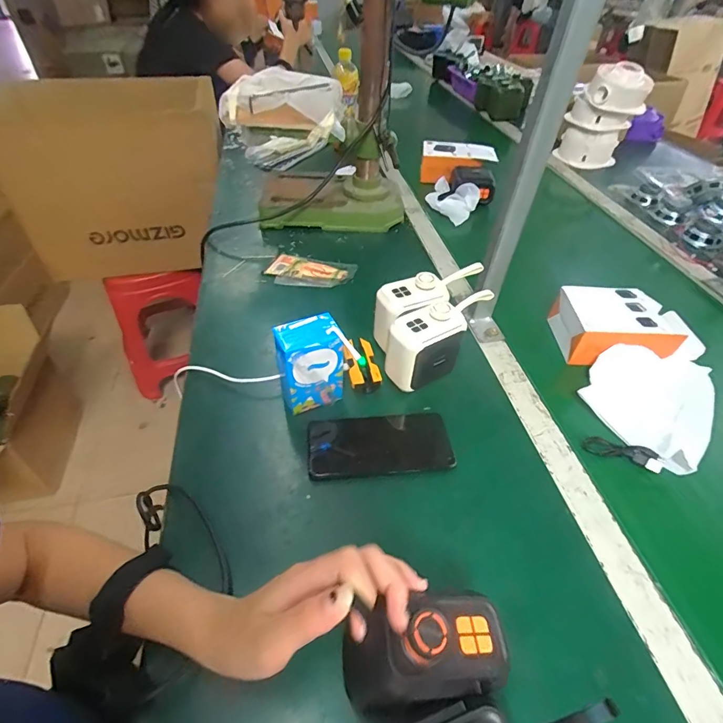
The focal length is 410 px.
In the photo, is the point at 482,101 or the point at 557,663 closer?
the point at 557,663

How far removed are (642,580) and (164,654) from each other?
0.406 metres

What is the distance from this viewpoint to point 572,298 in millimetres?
571

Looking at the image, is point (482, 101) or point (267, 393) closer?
point (267, 393)

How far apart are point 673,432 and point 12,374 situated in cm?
172.6

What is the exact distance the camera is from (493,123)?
4.554 feet

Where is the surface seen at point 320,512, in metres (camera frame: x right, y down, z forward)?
(-0.040, 0.148, 0.401)

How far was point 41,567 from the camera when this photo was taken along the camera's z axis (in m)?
0.314

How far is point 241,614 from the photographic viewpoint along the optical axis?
250 millimetres

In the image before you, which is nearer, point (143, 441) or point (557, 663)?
point (557, 663)

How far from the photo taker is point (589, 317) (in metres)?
0.541

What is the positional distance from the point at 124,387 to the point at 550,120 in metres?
1.584

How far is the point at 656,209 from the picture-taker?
0.910 meters

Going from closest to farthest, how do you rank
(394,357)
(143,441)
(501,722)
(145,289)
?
(501,722) < (394,357) < (145,289) < (143,441)

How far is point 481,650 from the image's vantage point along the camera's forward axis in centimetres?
25.1

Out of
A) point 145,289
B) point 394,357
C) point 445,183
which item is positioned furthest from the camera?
point 145,289

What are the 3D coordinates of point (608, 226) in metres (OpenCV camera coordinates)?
(0.654, -0.357, 1.086)

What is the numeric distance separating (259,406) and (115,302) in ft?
3.818

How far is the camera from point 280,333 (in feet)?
1.409

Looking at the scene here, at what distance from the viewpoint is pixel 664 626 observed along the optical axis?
0.343 meters

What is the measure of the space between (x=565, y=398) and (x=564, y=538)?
0.772 feet

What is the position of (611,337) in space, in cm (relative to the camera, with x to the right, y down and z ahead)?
(31.8, -3.1, 52.1)

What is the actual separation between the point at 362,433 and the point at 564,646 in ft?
1.015
